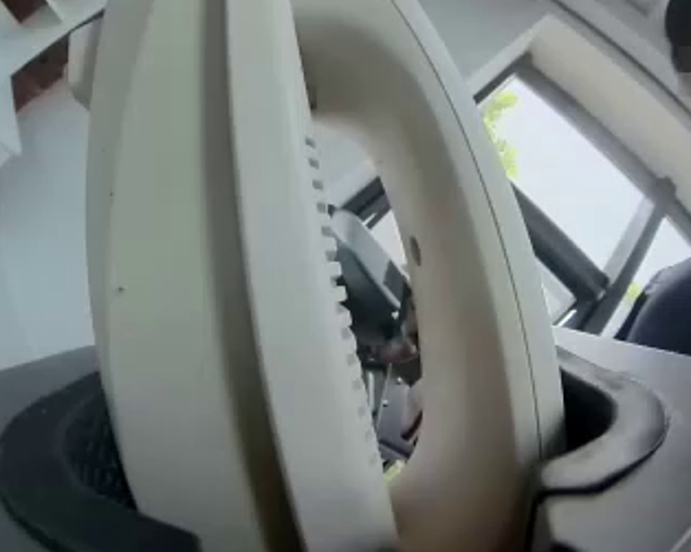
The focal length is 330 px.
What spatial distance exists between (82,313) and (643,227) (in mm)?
2340

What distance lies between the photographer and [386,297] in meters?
0.198

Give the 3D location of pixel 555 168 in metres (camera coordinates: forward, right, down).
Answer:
(1.331, 0.975, -0.440)

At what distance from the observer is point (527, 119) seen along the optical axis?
4.409 feet

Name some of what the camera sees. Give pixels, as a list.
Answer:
- telephone [265,267]

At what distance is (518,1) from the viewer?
1058 millimetres

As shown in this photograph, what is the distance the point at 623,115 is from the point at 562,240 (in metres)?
0.728

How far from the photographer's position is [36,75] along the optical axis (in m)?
0.911

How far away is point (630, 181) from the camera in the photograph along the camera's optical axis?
4.326 feet

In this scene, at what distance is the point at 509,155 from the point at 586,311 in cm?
74.0

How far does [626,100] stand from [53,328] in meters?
2.498

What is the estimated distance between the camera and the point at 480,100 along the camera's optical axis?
1.285m

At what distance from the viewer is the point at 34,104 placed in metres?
1.005

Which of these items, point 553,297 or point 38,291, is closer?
point 38,291

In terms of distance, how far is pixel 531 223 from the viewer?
125.0 cm

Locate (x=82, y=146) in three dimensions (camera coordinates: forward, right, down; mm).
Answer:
(1003, -1019, -431)

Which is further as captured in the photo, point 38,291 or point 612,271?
point 612,271
